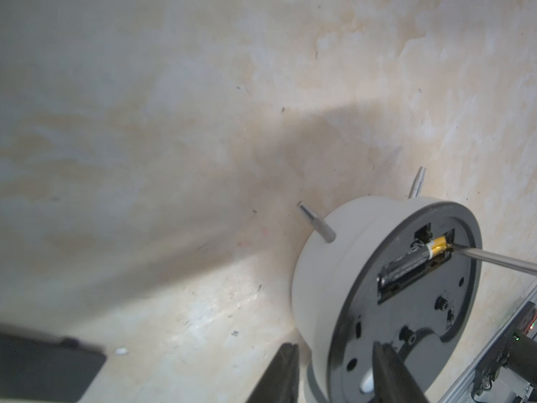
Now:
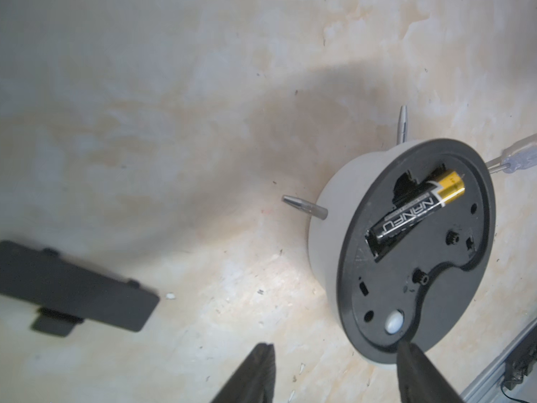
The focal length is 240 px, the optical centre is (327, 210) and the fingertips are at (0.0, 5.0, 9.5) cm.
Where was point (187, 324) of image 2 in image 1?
[143, 380]
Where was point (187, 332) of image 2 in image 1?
[143, 389]
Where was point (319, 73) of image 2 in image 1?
[310, 89]
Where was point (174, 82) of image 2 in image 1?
[130, 95]
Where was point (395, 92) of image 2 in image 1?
[389, 112]
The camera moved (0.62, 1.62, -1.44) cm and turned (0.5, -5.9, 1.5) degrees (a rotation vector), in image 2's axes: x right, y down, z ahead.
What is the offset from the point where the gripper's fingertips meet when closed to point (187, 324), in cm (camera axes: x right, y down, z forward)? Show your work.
Match in image 1: (143, 380)
Lens distortion: small
With the camera's turn undone = (143, 380) rotated by (-0.5, 5.9, -1.5) degrees = (183, 376)
Parallax in y = 376 - 324 = 52 px
Pixels from centre = 376 - 210 = 166 px
Depth = (focal length * move down - pixels from centre * move ahead) / parallax = (240 * 1.62 - 166 * (-1.44)) / 52 = (388.8 - (-239.04)) / 52 = 627.84 / 52 = 12.1 cm
Right of the camera ~ -7.1 cm
Down from the camera ~ 5.4 cm
From the fingertips = (right, down, depth) - fingertips = (-7.1, 5.4, 12.1) - (0.0, 5.0, 9.5) = (-7.1, 0.4, 2.6) cm
Between the fingers? no
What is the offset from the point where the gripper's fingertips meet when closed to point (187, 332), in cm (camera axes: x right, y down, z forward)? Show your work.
Match in image 1: (143, 389)
Lens distortion: small
With the camera's turn undone = (143, 389) rotated by (-0.5, 5.9, -1.5) degrees = (183, 384)
Parallax in y = 384 - 332 = 52 px
Pixels from centre = 384 - 210 = 174 px
Depth = (focal length * move down - pixels from centre * move ahead) / parallax = (240 * 1.62 - 174 * (-1.44)) / 52 = (388.8 - (-250.56)) / 52 = 639.36 / 52 = 12.3 cm
Right of the camera ~ -7.2 cm
Down from the camera ~ 5.8 cm
From the fingertips = (right, down, depth) - fingertips = (-7.2, 5.8, 12.3) - (0.0, 5.0, 9.5) = (-7.2, 0.8, 2.8) cm
Between the fingers? no
